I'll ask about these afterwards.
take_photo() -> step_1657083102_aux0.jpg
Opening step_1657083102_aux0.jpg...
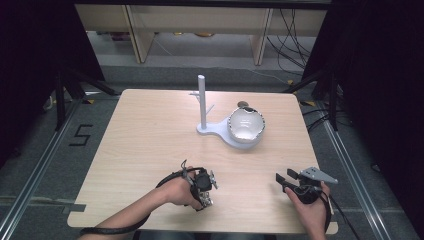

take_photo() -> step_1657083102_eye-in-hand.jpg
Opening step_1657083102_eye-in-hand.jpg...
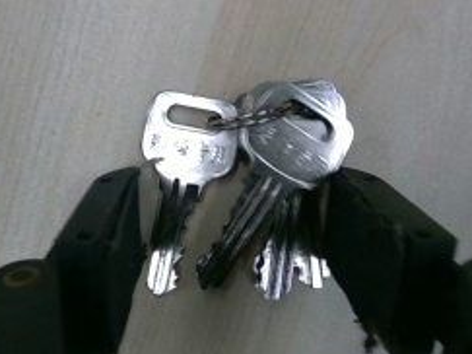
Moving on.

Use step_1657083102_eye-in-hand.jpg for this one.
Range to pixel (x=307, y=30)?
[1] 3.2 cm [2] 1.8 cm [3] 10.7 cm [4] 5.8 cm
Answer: [3]
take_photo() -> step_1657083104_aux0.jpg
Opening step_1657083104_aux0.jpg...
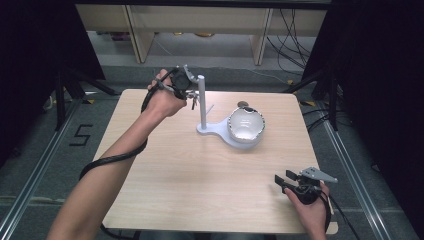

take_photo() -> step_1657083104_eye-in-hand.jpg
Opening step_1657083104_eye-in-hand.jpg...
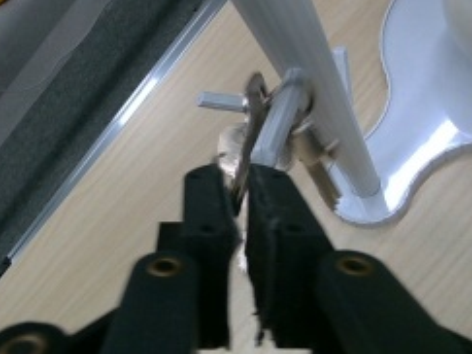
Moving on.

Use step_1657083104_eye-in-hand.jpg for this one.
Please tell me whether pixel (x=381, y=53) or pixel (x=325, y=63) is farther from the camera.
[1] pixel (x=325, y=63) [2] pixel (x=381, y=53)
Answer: [2]
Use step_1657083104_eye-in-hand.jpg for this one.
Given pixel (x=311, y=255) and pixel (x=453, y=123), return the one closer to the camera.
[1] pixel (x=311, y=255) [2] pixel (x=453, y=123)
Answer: [1]
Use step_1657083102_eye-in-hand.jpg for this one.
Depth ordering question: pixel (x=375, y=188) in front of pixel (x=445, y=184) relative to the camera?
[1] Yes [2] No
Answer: [1]
